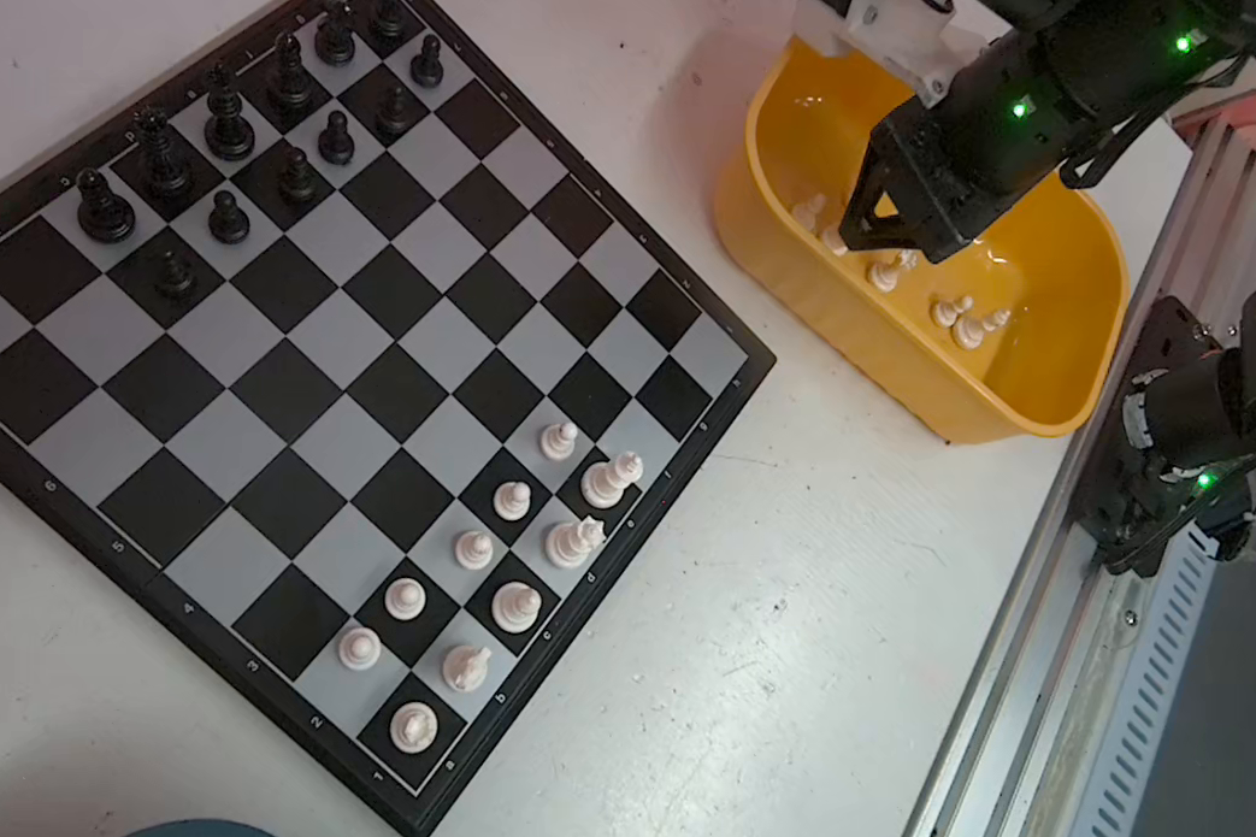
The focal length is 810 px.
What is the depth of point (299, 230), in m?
0.358
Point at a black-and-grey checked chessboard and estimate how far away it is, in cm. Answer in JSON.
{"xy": [261, 438], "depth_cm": 33.3}
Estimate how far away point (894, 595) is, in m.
0.450
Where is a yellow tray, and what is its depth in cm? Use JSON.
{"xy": [1041, 267], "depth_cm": 52.2}
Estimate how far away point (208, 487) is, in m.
0.322
